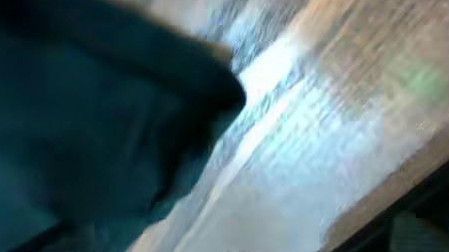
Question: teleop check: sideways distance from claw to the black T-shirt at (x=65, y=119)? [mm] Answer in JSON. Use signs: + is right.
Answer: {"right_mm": -45}

